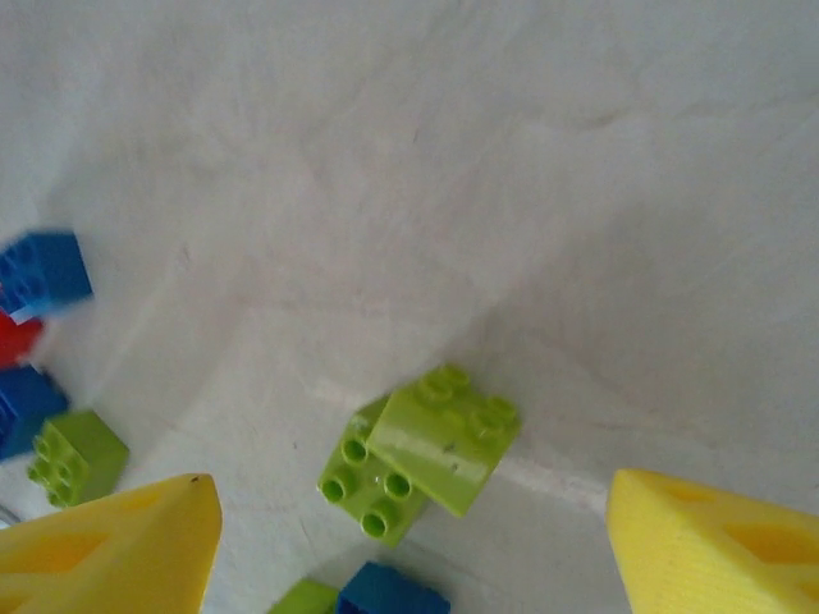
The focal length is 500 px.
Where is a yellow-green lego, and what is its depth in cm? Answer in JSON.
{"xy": [356, 482], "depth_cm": 15.3}
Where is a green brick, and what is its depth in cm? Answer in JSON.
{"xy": [309, 594], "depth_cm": 18.1}
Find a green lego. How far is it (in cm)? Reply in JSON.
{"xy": [78, 466], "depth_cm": 21.3}
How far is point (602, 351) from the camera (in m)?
0.138
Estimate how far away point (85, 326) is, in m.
0.230
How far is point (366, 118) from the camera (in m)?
0.160
